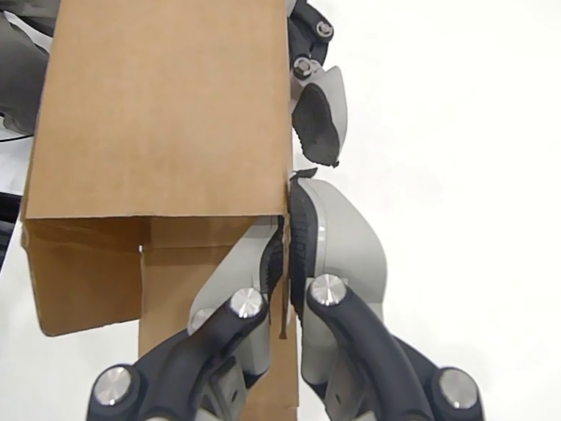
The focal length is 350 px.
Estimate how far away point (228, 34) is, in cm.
11.5
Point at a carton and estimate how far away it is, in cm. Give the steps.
Pixel: (163, 147)
Edges: (28, 173), (290, 167)
Size in the image = sqrt((290 - 28)^2 + (173 - 167)^2) = 262 px
Physical size ≈ 8.0 cm
Depth = focal length * physical size / size in the image = 350 * 8.0 / 262 = 10.7 cm
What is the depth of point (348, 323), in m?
0.07
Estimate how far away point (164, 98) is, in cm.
10.9
